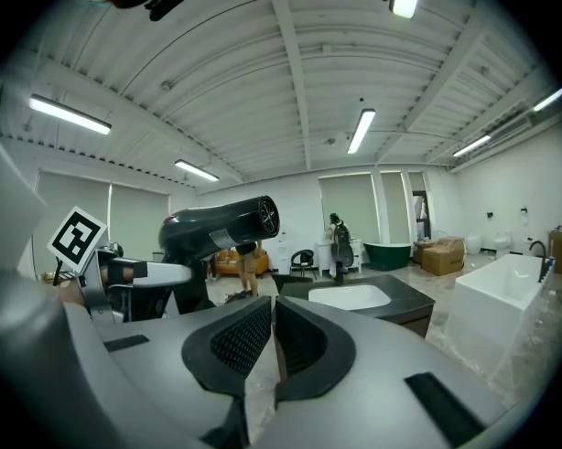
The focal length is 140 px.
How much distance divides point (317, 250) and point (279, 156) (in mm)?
2437

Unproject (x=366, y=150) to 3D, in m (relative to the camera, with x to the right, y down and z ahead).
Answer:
(2.029, -1.761, 2.797)

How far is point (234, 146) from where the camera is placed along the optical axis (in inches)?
93.59

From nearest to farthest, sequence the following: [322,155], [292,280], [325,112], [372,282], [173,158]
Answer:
[372,282] → [292,280] → [325,112] → [173,158] → [322,155]

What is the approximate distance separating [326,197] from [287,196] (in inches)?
40.04

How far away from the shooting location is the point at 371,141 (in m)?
2.412

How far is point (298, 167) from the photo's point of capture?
3.446 meters

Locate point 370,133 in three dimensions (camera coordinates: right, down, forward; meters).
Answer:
(1.727, -1.755, 2.166)

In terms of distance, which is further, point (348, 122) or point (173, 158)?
point (173, 158)

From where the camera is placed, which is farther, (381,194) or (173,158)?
(381,194)

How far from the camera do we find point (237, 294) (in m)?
2.041

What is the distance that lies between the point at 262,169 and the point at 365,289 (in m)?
3.495

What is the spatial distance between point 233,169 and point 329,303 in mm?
3417

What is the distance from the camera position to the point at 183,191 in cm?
364.3

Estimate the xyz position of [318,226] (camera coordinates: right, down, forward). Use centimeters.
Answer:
(97.3, 4.6, 349.6)

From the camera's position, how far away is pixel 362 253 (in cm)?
314.2

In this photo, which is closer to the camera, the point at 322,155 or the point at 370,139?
the point at 370,139

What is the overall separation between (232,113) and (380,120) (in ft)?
7.761

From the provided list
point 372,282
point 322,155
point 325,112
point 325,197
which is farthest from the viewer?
point 325,197

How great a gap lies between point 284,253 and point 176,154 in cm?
320.2

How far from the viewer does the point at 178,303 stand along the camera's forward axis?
983 millimetres

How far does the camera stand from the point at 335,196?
350.9 cm

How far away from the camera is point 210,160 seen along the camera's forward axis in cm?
242.3
